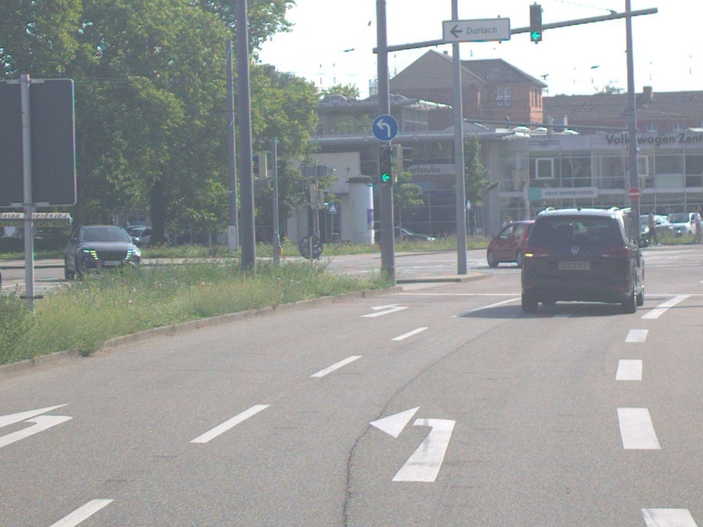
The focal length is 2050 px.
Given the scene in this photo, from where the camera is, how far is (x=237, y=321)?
29325 millimetres

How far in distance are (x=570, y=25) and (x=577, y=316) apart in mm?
14781

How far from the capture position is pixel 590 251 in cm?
3265

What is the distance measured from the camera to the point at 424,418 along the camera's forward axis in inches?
634

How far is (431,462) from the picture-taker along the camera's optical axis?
13.1 metres

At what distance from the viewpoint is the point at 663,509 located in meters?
11.0

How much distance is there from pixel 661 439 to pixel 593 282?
59.8ft

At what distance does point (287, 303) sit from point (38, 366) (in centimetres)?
1230

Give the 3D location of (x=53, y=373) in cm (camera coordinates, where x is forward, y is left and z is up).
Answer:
(2039, 296, -109)

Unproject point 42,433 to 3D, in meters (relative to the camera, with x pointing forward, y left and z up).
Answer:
(14.85, 2.24, -1.23)

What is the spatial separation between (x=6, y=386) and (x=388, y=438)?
17.9ft

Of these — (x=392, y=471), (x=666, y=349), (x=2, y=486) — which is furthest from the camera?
(x=666, y=349)

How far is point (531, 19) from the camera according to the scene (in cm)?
4484

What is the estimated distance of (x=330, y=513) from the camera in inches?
429

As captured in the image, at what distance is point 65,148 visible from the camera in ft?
86.0

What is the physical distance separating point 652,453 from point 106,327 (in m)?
10.4

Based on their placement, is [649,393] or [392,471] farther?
[649,393]

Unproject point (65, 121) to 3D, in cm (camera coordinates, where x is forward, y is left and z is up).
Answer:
(2618, 366, 180)

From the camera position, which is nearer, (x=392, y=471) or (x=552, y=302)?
(x=392, y=471)

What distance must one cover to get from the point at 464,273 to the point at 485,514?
3910cm

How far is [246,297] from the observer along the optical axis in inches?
1194

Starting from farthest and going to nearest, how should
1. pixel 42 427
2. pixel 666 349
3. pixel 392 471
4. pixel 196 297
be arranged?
pixel 196 297
pixel 666 349
pixel 42 427
pixel 392 471

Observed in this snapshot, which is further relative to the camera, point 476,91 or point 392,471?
point 476,91
